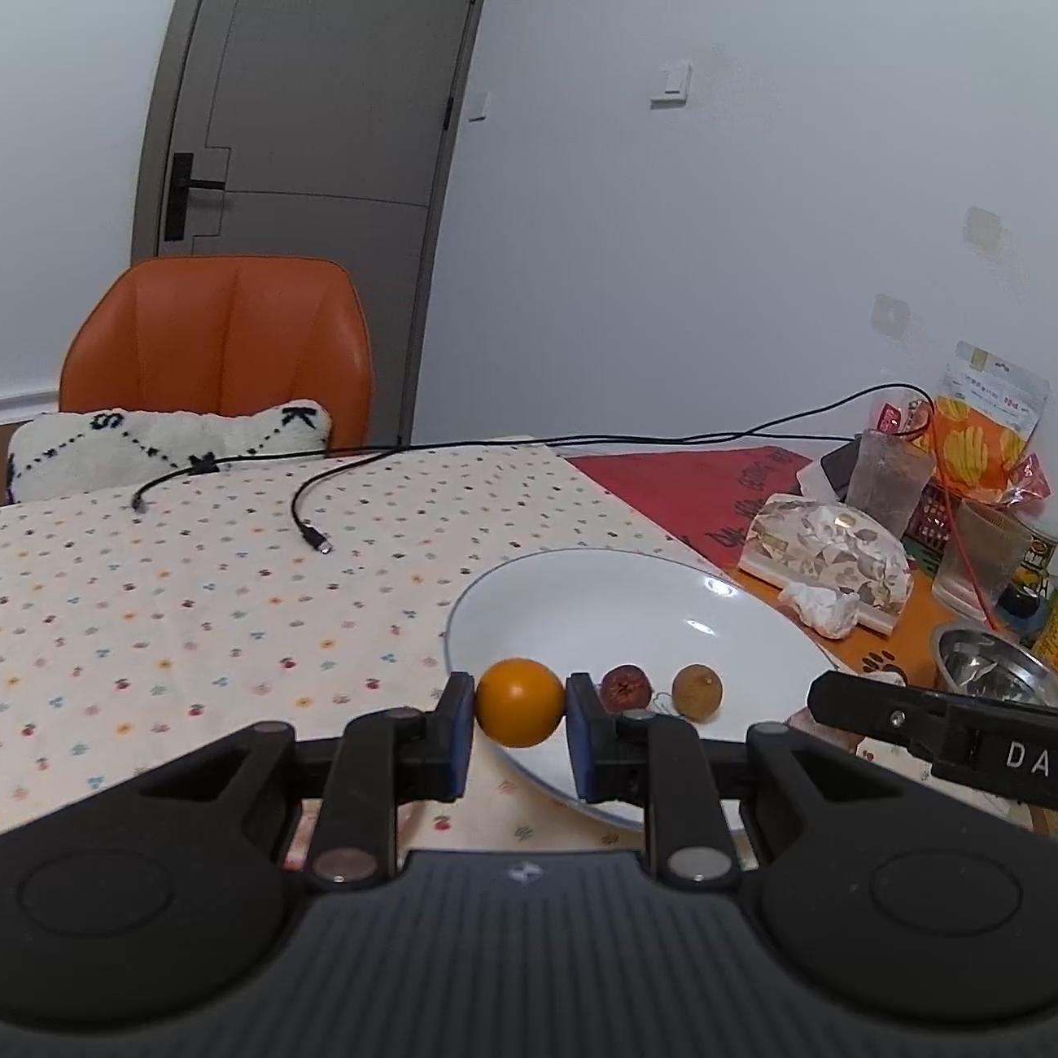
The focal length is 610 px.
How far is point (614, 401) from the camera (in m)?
1.200
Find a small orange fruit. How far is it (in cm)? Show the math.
Location: (518, 696)
Edge pixels: (519, 658), (519, 747)
Size in pixels = 747 - 658 = 89 px
Physical size ≈ 2.2 cm
Depth = focal length · physical size / size in pixels = 610 · 2.2 / 89 = 15.1 cm
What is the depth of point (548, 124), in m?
1.193
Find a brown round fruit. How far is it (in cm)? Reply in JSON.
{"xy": [698, 688], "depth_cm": 28.6}
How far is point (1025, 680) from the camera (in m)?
0.316
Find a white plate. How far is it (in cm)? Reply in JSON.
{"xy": [576, 611], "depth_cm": 34.3}
